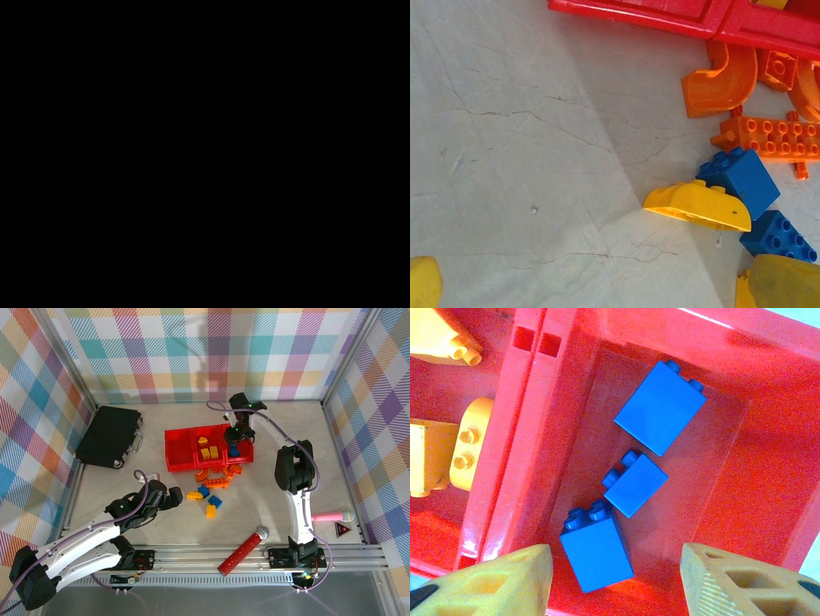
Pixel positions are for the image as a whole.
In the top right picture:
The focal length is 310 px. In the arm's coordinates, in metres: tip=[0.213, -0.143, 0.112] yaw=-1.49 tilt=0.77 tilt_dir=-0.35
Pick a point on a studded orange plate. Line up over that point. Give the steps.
Studded orange plate: at (773, 136)
Going straight down, the gripper lands at: (531, 252)
Gap right in the picture ≈ 0.178 m
Gap up in the picture ≈ 0.082 m
Picture right, in the arm's axes = (cos(yaw), sin(yaw)) = (cos(-1.49), sin(-1.49)) = (0.081, -0.997)
Picture up, in the arm's axes = (-sin(yaw), cos(yaw)) = (0.997, 0.081)
Move = gap right × picture right + gap up × picture up = 0.178 × (0.081, -0.997) + 0.082 × (0.997, 0.081) = (0.096, -0.171) m
Goal = tip + move = (0.213, -0.143) + (0.096, -0.171) = (0.309, -0.314) m
Distance to move = √(0.096² + (-0.171)²) = 0.196 m
Lined up before moving (within 0.02 m)? 0.196 ≥ 0.02, so no
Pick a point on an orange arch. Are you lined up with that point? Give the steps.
Orange arch: at (723, 80)
Going straight down, the gripper lands at: (531, 252)
Gap right in the picture ≈ 0.138 m
Gap up in the picture ≈ 0.122 m
Picture right, in the arm's axes = (cos(yaw), sin(yaw)) = (cos(-1.49), sin(-1.49)) = (0.081, -0.997)
Picture up, in the arm's axes = (-sin(yaw), cos(yaw)) = (0.997, 0.081)
Move = gap right × picture right + gap up × picture up = 0.138 × (0.081, -0.997) + 0.122 × (0.997, 0.081) = (0.133, -0.128) m
Goal = tip + move = (0.213, -0.143) + (0.133, -0.128) = (0.346, -0.271) m
Distance to move = √(0.133² + (-0.128)²) = 0.185 m
Lined up (within 0.02 m)? 0.185 ≥ 0.02, so no
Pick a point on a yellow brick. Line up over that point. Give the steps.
Yellow brick: at (699, 202)
Going straight down, the gripper lands at: (531, 252)
Gap right in the picture ≈ 0.094 m
Gap up in the picture ≈ 0.028 m
Picture right, in the arm's axes = (cos(yaw), sin(yaw)) = (cos(-1.49), sin(-1.49)) = (0.081, -0.997)
Picture up, in the arm's axes = (-sin(yaw), cos(yaw)) = (0.997, 0.081)
Move = gap right × picture right + gap up × picture up = 0.094 × (0.081, -0.997) + 0.028 × (0.997, 0.081) = (0.036, -0.091) m
Goal = tip + move = (0.213, -0.143) + (0.036, -0.091) = (0.249, -0.234) m
Distance to move = √(0.036² + (-0.091)²) = 0.098 m
Lined up before moving (within 0.02 m)? 0.098 ≥ 0.02, so no
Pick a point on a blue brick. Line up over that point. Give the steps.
Blue brick: at (738, 179)
Going straight down, the gripper lands at: (531, 252)
Gap right in the picture ≈ 0.127 m
Gap up in the picture ≈ 0.044 m
Picture right, in the arm's axes = (cos(yaw), sin(yaw)) = (cos(-1.49), sin(-1.49)) = (0.081, -0.997)
Picture up, in the arm's axes = (-sin(yaw), cos(yaw)) = (0.997, 0.081)
Move = gap right × picture right + gap up × picture up = 0.127 × (0.081, -0.997) + 0.044 × (0.997, 0.081) = (0.054, -0.123) m
Goal = tip + move = (0.213, -0.143) + (0.054, -0.123) = (0.267, -0.266) m
Distance to move = √(0.054² + (-0.123)²) = 0.134 m
Lined up before moving (within 0.02 m)? 0.134 ≥ 0.02, so no
